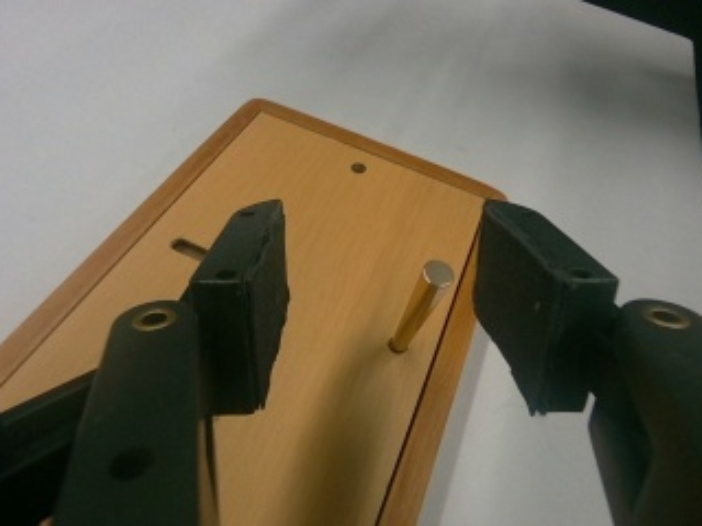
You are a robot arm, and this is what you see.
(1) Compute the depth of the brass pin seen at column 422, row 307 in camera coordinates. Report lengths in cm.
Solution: 12.0
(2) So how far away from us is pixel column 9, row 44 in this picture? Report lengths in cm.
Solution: 24.5
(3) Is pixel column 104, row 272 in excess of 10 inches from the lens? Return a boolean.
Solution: false
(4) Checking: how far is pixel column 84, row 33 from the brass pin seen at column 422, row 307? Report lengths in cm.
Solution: 25.5
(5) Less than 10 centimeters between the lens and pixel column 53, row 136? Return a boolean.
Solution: false
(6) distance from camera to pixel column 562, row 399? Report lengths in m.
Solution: 0.089
